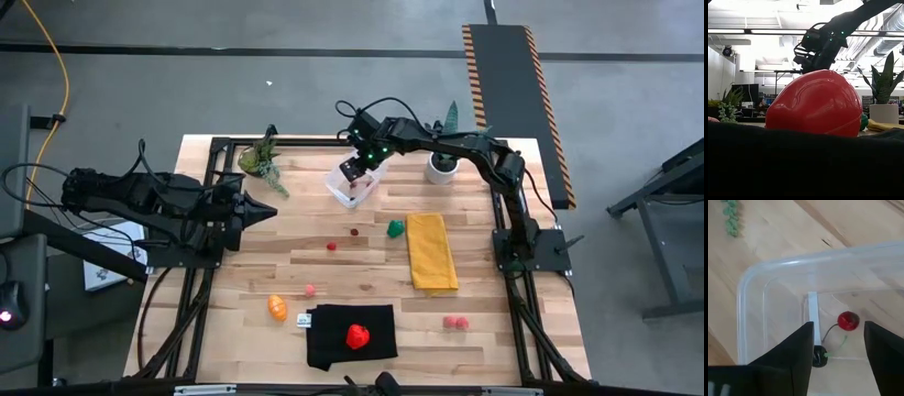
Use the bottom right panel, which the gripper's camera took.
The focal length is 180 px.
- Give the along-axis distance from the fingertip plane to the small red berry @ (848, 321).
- 7.4 centimetres
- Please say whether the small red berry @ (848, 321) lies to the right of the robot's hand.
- Yep
